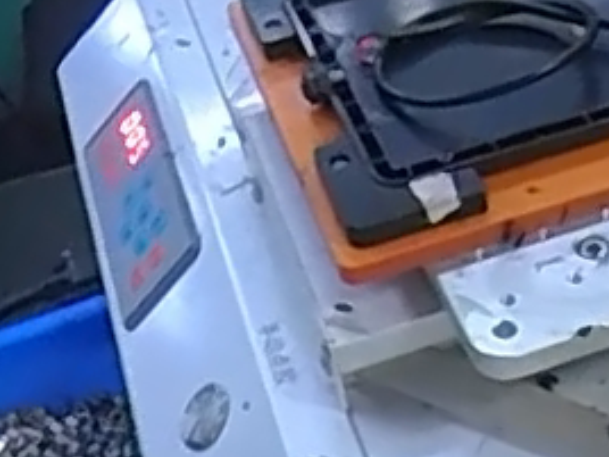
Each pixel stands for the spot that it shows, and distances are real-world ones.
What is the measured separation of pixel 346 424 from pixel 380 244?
6.0 cm

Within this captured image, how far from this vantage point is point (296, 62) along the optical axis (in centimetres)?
42.3

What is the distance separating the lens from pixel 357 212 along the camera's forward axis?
357mm

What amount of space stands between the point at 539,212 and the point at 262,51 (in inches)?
4.85

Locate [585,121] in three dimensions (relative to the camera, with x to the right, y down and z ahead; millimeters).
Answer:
(83, -32, 366)

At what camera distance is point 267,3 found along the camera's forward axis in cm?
44.6

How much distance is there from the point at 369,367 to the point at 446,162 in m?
0.066

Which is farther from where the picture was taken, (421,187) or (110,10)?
(110,10)

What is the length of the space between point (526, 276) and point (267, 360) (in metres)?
0.094

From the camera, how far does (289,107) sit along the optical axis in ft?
1.355

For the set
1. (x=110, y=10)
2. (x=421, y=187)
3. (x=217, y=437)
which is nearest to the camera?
(x=421, y=187)

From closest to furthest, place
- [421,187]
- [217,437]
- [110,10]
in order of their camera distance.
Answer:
[421,187] → [217,437] → [110,10]

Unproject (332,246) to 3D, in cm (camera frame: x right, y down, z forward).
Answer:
(0.8, 0.5, 36.3)

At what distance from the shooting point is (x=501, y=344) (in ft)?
1.083

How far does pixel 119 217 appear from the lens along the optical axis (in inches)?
20.12

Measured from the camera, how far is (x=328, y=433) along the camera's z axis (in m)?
0.372

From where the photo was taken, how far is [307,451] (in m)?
0.368

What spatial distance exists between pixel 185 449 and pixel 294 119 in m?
0.111

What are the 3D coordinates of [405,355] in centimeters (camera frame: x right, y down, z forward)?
(3.0, 3.8, 37.7)

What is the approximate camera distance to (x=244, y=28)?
453mm

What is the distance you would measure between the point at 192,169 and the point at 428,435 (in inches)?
6.44

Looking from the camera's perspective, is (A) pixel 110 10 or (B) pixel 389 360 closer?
(B) pixel 389 360
